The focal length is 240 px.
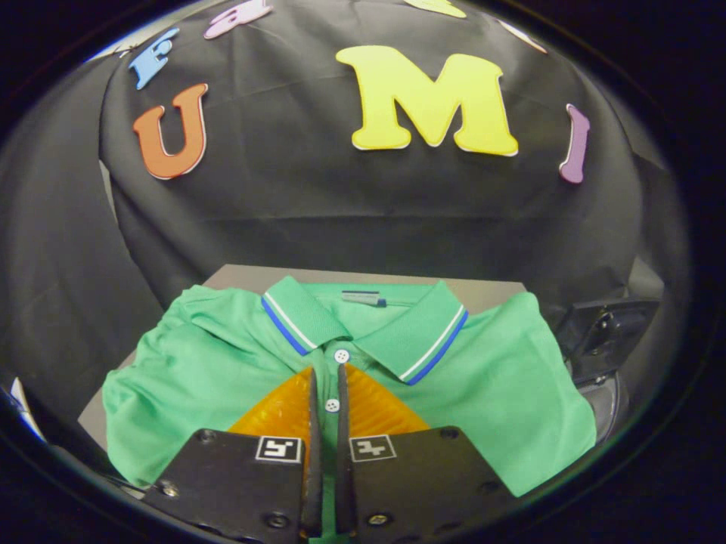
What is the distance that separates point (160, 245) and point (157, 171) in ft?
1.012

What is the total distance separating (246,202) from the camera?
0.523m

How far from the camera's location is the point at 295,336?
16.2cm

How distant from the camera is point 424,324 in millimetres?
173

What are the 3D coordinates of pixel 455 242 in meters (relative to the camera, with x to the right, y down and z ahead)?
(0.217, -0.077, 0.535)

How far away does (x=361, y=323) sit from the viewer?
0.192 meters

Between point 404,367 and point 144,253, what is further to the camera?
point 144,253

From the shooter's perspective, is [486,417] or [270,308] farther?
[270,308]

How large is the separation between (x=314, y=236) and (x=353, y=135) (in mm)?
284

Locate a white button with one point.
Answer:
(332, 405)

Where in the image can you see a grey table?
[241, 276]

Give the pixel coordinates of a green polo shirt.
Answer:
(205,370)

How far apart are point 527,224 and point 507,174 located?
0.152 meters

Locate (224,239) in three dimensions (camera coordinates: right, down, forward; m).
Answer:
(-0.375, -0.104, 0.587)

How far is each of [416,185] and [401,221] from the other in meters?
0.098

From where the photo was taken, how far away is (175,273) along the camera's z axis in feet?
2.160

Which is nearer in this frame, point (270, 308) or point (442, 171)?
point (270, 308)

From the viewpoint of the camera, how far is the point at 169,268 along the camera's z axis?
0.649 metres

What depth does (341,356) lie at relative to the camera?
15.8cm

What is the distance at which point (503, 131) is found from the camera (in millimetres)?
355
